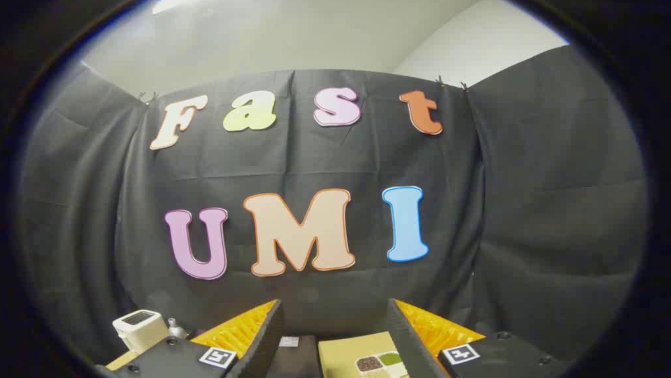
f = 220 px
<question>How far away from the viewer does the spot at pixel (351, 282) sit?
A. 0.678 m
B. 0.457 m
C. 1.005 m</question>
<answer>A. 0.678 m</answer>
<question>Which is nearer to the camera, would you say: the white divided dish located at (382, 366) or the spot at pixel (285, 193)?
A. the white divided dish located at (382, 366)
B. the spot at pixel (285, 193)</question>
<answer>A. the white divided dish located at (382, 366)</answer>
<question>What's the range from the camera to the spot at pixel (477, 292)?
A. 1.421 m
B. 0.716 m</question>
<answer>B. 0.716 m</answer>
